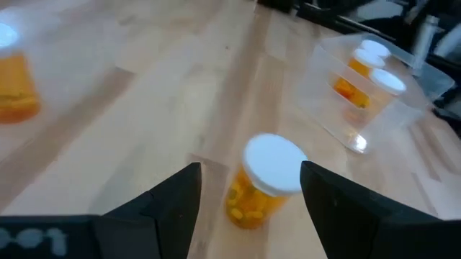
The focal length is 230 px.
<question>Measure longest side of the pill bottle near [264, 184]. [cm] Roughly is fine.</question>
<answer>Around 8 cm.</answer>
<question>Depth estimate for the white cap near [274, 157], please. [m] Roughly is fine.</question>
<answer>Around 0.16 m.</answer>
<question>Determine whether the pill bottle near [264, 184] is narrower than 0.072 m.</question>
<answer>Yes.</answer>
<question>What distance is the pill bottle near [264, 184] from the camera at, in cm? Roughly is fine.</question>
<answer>Around 14 cm.</answer>
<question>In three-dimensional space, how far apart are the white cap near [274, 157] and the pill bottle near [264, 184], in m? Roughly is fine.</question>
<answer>Around 0.02 m.</answer>
